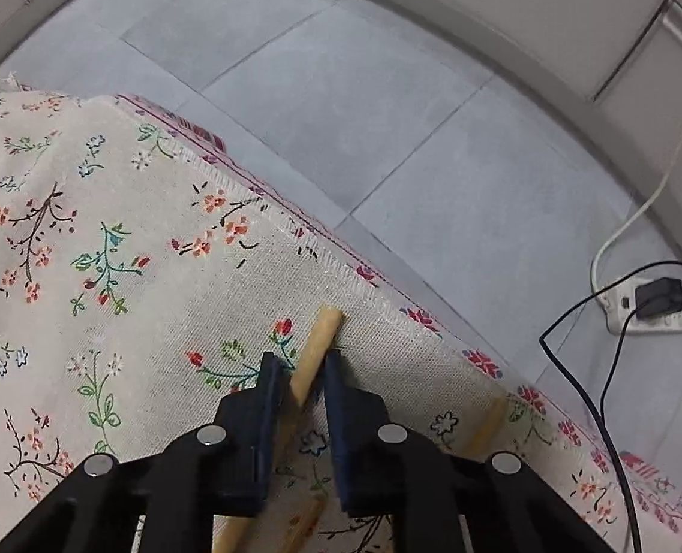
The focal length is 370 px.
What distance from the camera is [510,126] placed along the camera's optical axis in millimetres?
462

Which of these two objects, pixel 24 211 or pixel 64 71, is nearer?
pixel 24 211

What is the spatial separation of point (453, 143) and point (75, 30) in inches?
33.02

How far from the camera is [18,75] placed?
0.506 metres

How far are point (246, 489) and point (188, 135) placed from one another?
0.159m

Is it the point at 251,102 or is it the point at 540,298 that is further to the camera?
the point at 251,102

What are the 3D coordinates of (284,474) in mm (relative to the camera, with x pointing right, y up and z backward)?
(-18, -69, -115)

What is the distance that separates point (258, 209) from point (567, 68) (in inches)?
19.05

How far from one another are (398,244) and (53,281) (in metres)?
0.350

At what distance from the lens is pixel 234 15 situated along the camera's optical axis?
51.6cm

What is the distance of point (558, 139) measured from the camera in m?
0.461

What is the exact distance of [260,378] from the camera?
10.4 cm

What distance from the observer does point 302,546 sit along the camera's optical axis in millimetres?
109

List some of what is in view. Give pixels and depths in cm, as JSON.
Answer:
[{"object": "tiled floor", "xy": [338, 76], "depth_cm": 47.6}, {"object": "light chopstick", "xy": [321, 343], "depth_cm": 11.8}, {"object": "floral tablecloth", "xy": [8, 268], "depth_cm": 12.4}]

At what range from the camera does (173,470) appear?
0.205ft

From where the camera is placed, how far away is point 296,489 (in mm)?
114

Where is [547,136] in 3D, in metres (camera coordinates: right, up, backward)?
(0.314, 0.205, -0.461)

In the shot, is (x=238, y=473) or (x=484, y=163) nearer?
(x=238, y=473)
